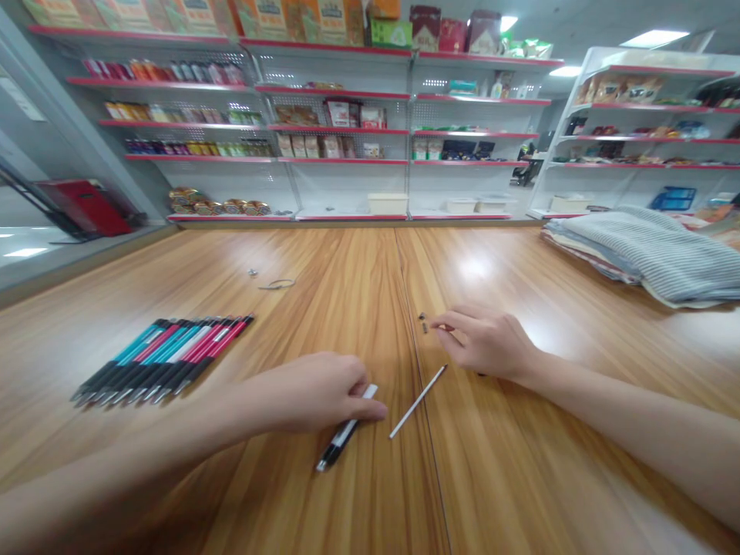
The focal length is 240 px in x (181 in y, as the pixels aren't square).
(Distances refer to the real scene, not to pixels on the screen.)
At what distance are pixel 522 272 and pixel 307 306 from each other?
417 millimetres

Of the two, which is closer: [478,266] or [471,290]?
[471,290]

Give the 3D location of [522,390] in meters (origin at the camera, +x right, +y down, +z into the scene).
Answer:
(0.162, 0.160, 0.228)

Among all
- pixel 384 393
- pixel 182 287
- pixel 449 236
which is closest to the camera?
pixel 384 393

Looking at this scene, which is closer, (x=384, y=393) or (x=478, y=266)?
(x=384, y=393)

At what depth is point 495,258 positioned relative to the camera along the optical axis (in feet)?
1.673

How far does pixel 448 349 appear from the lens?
0.249 m

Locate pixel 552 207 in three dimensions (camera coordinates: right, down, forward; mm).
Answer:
(2247, -1152, 2612)

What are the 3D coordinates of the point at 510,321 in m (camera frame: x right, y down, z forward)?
(0.145, 0.060, 0.225)

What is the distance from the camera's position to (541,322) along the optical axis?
0.311m

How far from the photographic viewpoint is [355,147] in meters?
2.261

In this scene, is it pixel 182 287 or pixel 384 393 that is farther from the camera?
pixel 182 287

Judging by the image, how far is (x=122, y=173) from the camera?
2.556m

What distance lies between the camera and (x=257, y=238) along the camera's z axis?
2.295 feet

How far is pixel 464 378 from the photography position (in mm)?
250

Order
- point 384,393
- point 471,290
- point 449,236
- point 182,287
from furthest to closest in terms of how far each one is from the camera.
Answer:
point 449,236 > point 182,287 > point 471,290 > point 384,393

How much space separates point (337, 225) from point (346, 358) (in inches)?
25.08

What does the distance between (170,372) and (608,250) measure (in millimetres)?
725

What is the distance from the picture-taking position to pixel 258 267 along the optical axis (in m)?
0.531

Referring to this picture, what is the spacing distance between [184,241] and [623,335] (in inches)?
37.32

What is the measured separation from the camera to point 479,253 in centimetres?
53.7

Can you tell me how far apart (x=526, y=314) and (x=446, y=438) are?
245 mm

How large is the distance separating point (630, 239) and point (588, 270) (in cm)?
10.4
